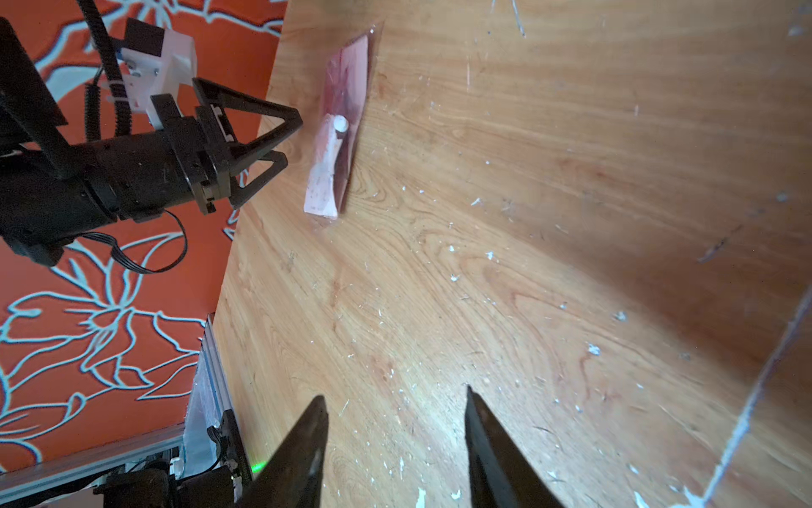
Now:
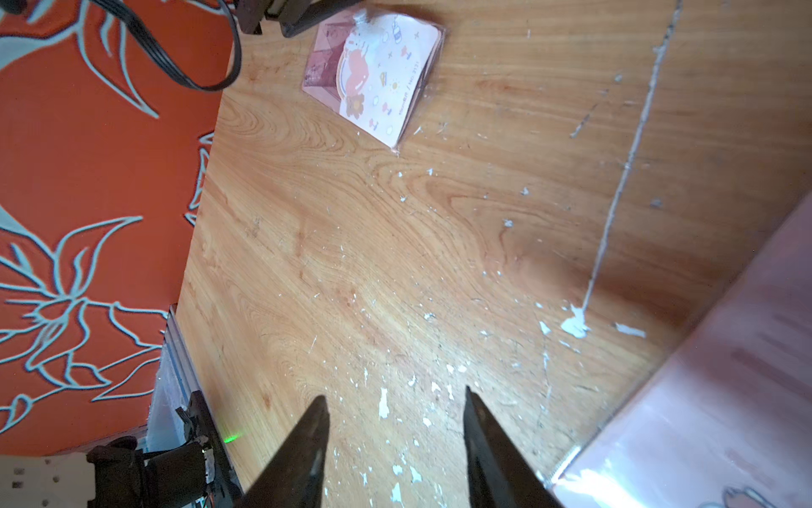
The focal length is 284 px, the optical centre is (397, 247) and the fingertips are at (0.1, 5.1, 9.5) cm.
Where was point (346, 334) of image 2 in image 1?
[380, 410]
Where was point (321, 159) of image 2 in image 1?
[361, 207]
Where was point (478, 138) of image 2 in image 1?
[555, 231]
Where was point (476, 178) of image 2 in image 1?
[551, 279]
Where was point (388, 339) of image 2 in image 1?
[430, 435]
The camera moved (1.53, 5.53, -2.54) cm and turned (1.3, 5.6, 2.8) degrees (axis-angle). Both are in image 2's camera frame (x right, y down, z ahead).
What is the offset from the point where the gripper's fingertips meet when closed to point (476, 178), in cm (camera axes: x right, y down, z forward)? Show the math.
In image 1: (551, 279)
Lens distortion: small
Without the rotation = (551, 279) rotated by (-1.3, -5.6, -2.8) degrees = (519, 277)
Disparity in y = 277 − 178 = 99 px
Pixels from centre = 277 − 247 = 30 px
Depth = (focal length × move down − pixels from centre × move ahead) / disparity = (284 × 5.53 − 30 × (-2.54)) / 99 = (1570.52 − (-76.2)) / 99 = 1646.72 / 99 = 16.6 cm
Right of the camera ≈ 4.7 cm
Down from the camera ≈ -3.8 cm
Offset = (right, down, depth) − fingertips = (4.7, -3.8, 16.6) − (0.1, 5.1, 9.5) = (4.6, -8.9, 7.1) cm
Between the fingers? no
